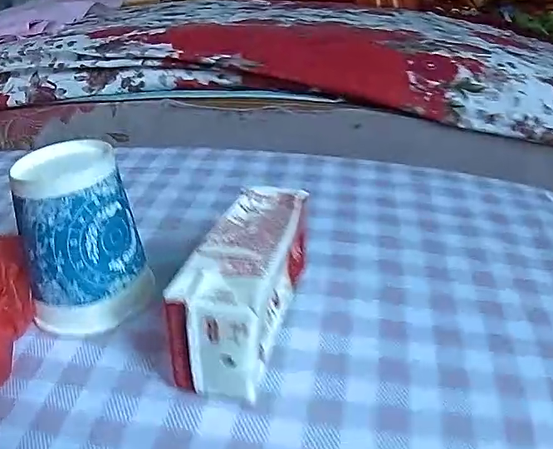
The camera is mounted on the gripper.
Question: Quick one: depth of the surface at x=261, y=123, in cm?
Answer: ~51.1 cm

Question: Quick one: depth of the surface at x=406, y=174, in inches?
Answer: ~16.6 in

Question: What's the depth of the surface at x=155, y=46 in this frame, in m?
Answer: ~0.540 m

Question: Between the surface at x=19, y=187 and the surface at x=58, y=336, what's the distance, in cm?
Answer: ~8.1 cm

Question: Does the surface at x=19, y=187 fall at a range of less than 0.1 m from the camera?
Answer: nope

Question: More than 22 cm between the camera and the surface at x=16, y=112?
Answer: yep

